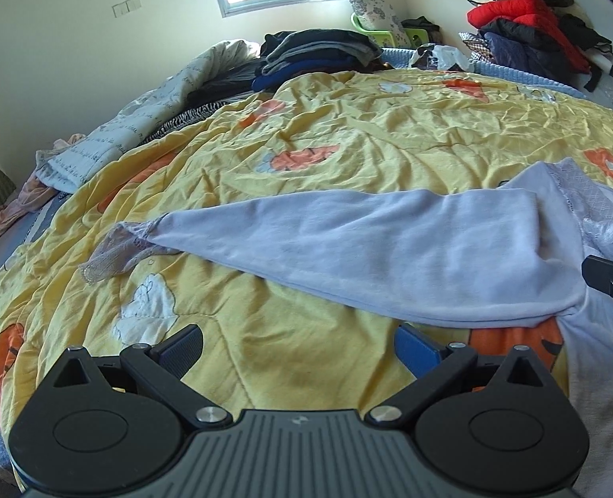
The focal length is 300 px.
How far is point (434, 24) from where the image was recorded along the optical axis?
180.6cm

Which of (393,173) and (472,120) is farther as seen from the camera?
(472,120)

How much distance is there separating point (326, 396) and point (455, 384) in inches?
3.07

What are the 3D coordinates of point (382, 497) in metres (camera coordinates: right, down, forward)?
(0.013, 0.040, 0.034)

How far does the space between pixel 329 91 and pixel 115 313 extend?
465 millimetres

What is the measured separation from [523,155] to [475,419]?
0.32 meters

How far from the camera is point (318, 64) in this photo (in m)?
0.58

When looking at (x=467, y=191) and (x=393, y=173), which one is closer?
(x=467, y=191)

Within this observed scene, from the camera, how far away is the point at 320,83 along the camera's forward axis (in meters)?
0.50

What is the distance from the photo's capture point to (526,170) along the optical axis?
0.21 m

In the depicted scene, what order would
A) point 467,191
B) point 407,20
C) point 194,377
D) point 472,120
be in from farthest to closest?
point 407,20 → point 472,120 → point 467,191 → point 194,377

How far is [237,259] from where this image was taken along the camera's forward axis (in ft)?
0.69

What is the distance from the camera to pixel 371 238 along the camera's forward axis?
0.665ft

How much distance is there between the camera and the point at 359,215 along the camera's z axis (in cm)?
22.6

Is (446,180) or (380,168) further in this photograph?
(380,168)

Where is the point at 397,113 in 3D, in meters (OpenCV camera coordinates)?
(0.120, -0.179, 0.350)

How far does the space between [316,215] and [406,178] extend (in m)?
0.09

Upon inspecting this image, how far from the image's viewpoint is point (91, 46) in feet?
3.67

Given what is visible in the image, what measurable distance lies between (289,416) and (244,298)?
13.8cm

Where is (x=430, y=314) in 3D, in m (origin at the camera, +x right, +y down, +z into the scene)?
(0.068, 0.035, 0.150)

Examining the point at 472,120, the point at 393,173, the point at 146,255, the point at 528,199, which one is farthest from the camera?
the point at 472,120

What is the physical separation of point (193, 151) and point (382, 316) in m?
0.41

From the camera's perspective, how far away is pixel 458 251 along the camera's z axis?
18.0 cm
